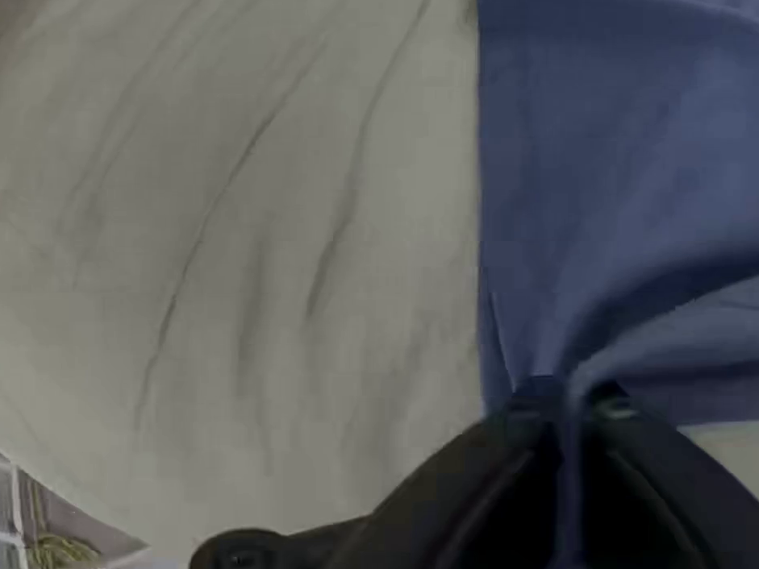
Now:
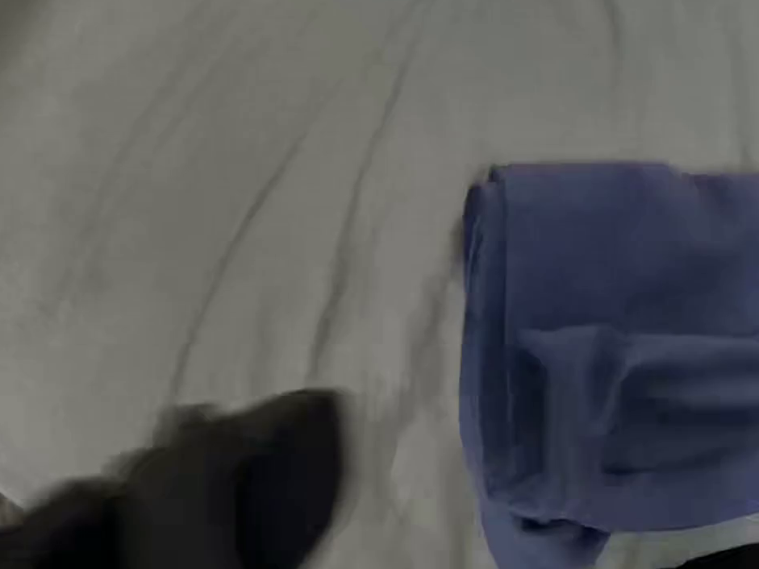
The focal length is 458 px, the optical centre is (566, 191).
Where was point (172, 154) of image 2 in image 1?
[183, 84]
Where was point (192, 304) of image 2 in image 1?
[190, 236]
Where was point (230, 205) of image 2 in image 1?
[237, 132]
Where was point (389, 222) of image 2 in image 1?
[407, 144]
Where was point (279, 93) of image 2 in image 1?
[296, 17]
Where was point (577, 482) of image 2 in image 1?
moved
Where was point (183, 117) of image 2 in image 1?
[197, 47]
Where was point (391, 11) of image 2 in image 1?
out of view
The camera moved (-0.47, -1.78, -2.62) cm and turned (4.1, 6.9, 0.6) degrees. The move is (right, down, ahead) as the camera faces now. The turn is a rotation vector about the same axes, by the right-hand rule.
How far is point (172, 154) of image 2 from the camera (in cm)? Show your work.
In image 1: (183, 84)
Lens distortion: too large to triangulate
Depth by eye ≈ 15.9 cm
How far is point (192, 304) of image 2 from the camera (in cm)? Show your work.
In image 1: (190, 236)
Lens distortion: too large to triangulate
Depth by eye ≈ 13.8 cm
